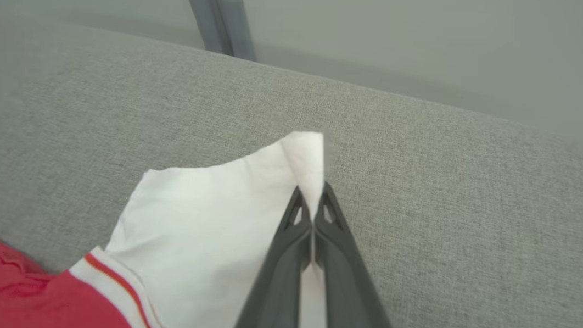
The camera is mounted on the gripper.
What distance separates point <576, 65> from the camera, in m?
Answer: 0.369 m
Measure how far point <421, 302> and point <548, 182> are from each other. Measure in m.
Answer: 0.131 m
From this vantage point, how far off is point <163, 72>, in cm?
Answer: 21.8 cm
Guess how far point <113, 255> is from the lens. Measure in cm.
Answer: 14.0 cm
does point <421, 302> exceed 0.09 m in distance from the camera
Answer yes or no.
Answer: yes
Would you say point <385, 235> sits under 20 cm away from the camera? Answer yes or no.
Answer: yes
